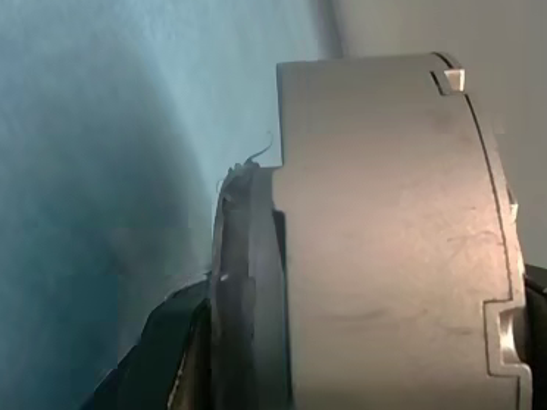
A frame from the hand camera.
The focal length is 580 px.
> How distant is the spot at (15, 66) from the spot at (99, 163)?
1) 101 mm
2) 196 mm
3) 27 mm
4) 52 mm
3
> Judge whether the spot at (321, 180) lies more than 200 mm away from the camera.
1) Yes
2) No
2
> How far is the spot at (321, 180) from the spot at (134, 97)?
1) 79 mm
2) 156 mm
3) 56 mm
4) 111 mm
1
> What distance is the spot at (163, 406) from the camera at?
1) 68 mm
2) 130 mm
1
> Let me know the depth of the spot at (134, 97).
1) 44 mm
2) 142 mm
3) 65 mm
4) 96 mm
2
> Guess how far the spot at (455, 178) is from the lens.
1) 244 mm
2) 77 mm
3) 137 mm
4) 44 mm
2
> How far off is the spot at (99, 163) from whoever took this picture?
1) 126 mm
2) 68 mm
1
> Of the two, the spot at (153, 354) and the spot at (15, 66), which one is farther back?
1) the spot at (153, 354)
2) the spot at (15, 66)
2
